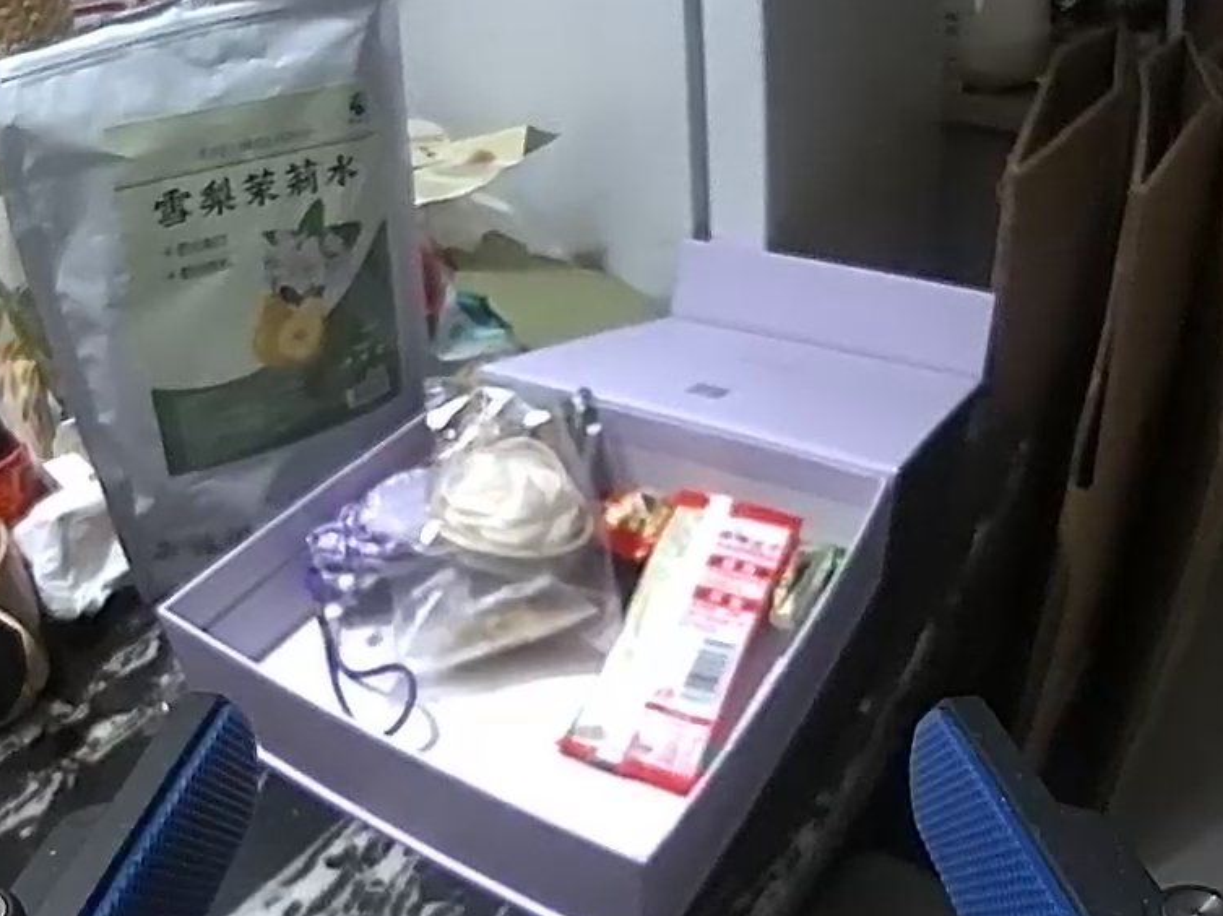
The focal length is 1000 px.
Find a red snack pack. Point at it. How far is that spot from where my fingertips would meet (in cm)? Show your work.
Where the fingertips would meet: pixel (594, 706), depth ≈ 12.9 cm
Red snack pack: pixel (694, 643), depth ≈ 38.1 cm
Ahead = object depth - fingertip depth = 38.1 - 12.9 = 25.2 cm
Right of the fingertips ≈ 4.1 cm
Down from the fingertips ≈ 4.6 cm
Distance = sqrt(ahead^2 + right^2 + down^2) = sqrt(25.2^2 + 4.1^2 + 4.6^2) = 25.9 cm
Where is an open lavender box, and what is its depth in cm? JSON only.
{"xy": [445, 830], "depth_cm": 31.4}
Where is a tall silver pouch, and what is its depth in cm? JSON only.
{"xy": [215, 296], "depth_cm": 41.2}
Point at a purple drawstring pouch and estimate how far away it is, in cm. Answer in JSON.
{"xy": [361, 541], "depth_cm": 41.6}
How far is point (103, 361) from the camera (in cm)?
39.7
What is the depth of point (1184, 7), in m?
2.572
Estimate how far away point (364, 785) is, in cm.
33.3
